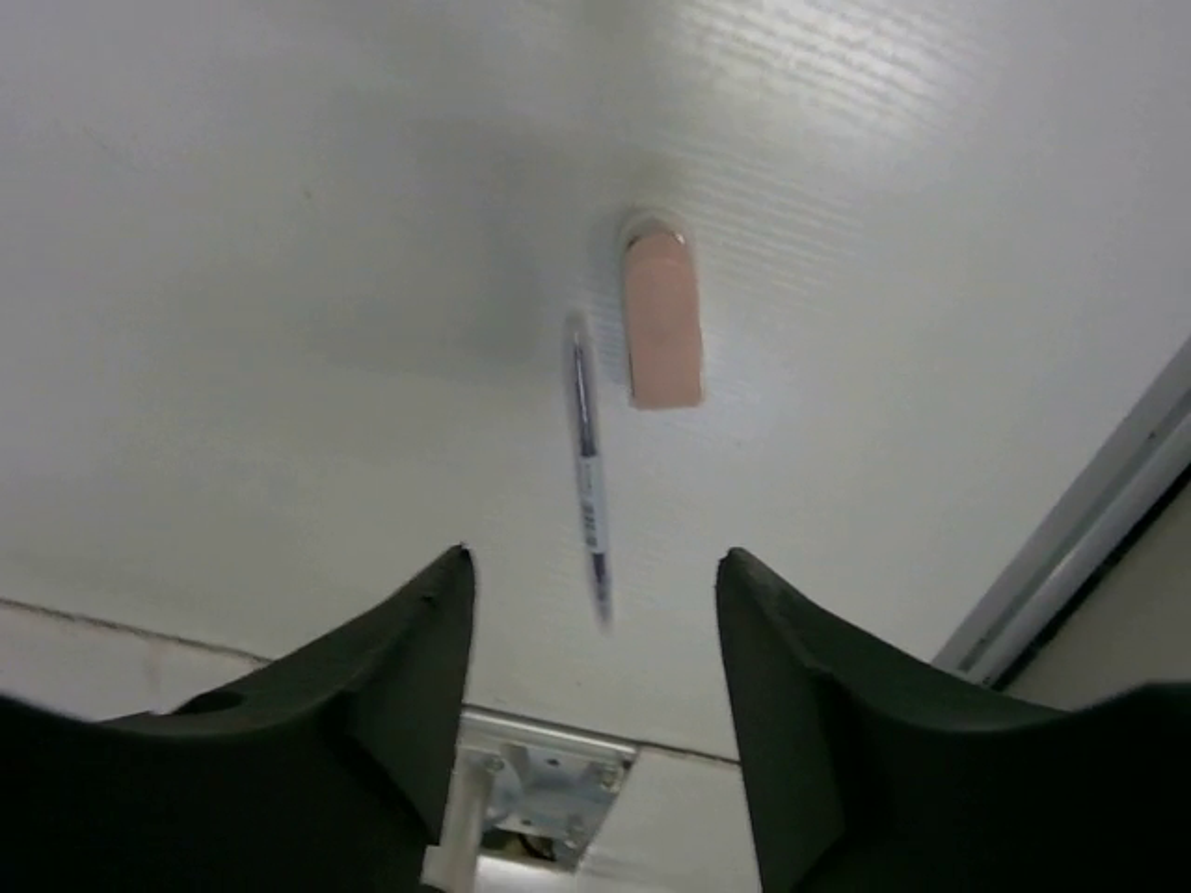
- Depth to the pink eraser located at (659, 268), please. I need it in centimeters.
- 21.5 centimeters from the camera.
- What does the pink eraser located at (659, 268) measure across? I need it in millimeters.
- Best guess: 23 millimeters.
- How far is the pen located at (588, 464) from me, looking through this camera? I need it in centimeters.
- Maybe 29.5 centimeters.
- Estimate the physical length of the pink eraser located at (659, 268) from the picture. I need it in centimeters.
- My estimate is 5.8 centimeters.
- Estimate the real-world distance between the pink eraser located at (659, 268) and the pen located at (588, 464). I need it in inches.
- Roughly 4.0 inches in a straight line.
